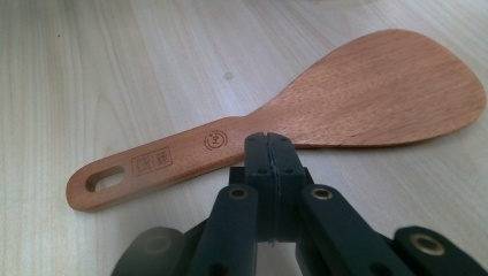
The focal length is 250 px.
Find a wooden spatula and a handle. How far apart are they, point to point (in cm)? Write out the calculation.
Wooden spatula: pixel (390, 93), depth: about 13.7 cm
Handle: pixel (204, 148), depth: about 12.6 cm
Offset across the image: about 10.5 cm
Depth offset = 13.7 - 12.6 = 1.1 cm
Total distance = sqrt(offset across the image^2 + depth offset^2) = sqrt(10.5^2 + 1.1^2) = 10.6 cm
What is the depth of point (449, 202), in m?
0.12
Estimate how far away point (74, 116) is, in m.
0.15
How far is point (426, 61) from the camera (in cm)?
14.4
